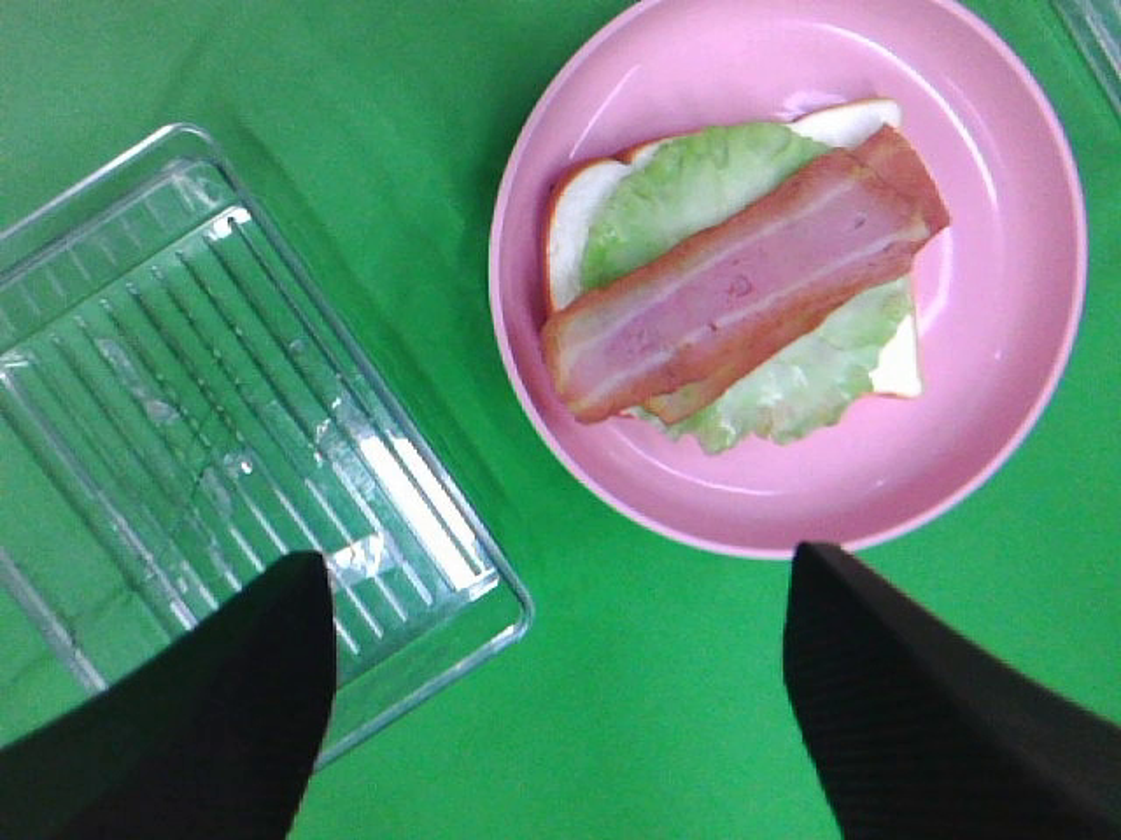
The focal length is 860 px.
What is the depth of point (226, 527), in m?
0.33
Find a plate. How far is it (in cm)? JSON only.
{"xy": [678, 65], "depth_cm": 30.9}
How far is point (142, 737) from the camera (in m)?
0.07
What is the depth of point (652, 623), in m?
0.34
